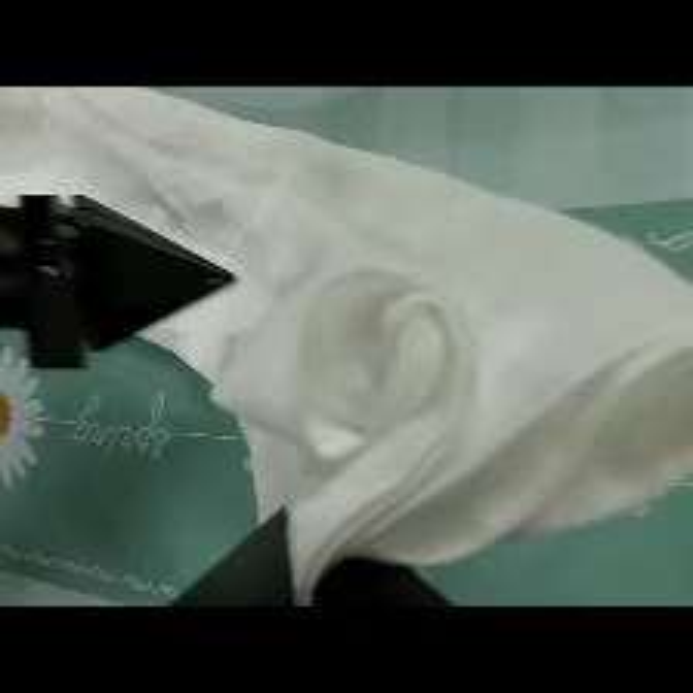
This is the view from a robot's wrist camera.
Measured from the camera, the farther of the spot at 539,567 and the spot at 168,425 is the spot at 168,425.
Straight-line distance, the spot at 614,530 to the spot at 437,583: 9.8 cm.
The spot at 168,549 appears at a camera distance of 49.7 cm.
